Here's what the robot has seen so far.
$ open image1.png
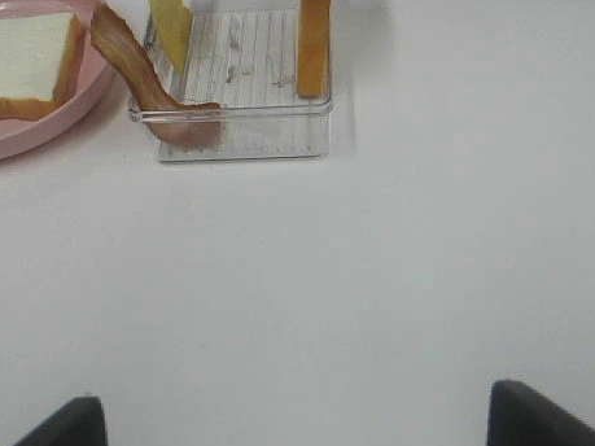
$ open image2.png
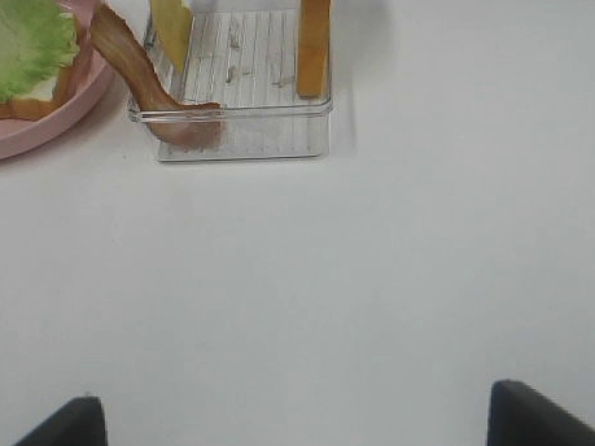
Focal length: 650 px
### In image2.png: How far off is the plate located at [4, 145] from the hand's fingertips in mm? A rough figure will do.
386 millimetres.

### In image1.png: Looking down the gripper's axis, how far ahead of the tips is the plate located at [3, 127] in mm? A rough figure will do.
377 millimetres.

